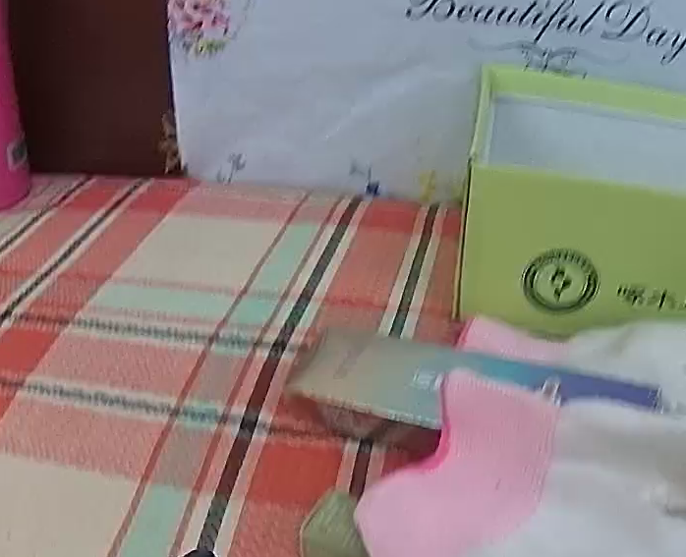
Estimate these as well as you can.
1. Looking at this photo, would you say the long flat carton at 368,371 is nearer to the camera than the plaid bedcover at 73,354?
Yes.
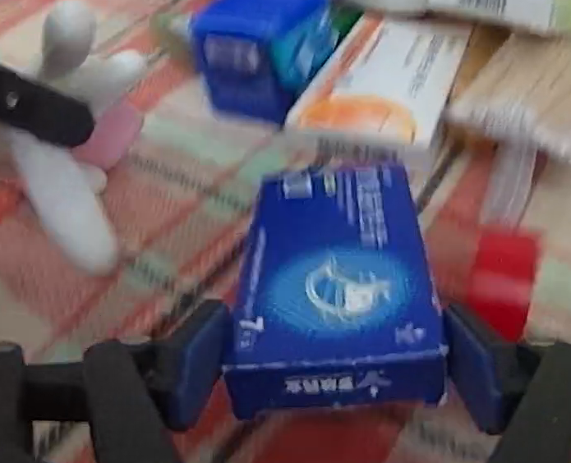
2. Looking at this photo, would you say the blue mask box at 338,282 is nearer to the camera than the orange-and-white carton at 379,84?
Yes.
